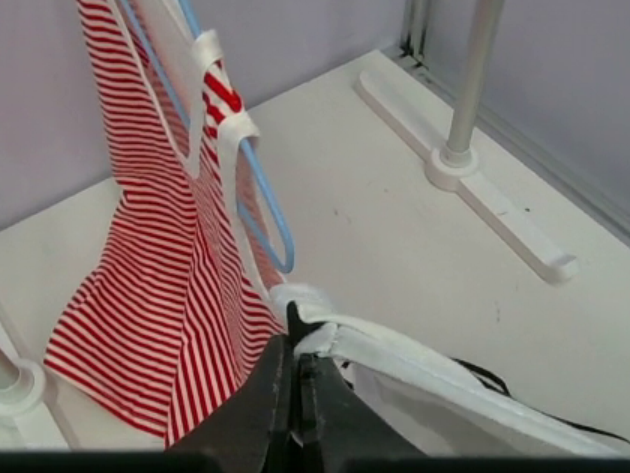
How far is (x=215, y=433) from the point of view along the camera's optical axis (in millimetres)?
86

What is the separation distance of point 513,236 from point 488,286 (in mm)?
64

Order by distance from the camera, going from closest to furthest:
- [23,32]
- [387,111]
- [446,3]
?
[23,32] → [387,111] → [446,3]

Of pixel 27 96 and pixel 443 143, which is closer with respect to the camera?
pixel 27 96

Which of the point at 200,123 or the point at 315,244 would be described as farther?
the point at 315,244

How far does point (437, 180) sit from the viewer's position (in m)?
0.680

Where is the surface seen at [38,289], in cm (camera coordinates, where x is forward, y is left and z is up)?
(60.1, 28.8, -5.5)

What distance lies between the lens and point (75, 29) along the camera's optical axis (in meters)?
0.560

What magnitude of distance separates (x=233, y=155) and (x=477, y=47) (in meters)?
0.372

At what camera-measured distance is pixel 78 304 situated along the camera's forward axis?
548mm

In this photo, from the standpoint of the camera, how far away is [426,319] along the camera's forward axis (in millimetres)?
578

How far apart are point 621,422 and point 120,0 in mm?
526

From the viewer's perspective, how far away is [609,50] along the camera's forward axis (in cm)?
64.0

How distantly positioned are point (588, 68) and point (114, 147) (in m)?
0.522

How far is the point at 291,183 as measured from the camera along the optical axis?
27.15 inches

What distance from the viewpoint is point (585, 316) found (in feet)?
1.900

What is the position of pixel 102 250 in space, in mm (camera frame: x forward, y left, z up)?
(631, 230, -15)

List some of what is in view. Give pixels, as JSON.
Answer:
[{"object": "blue hanger", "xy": [275, 207]}]
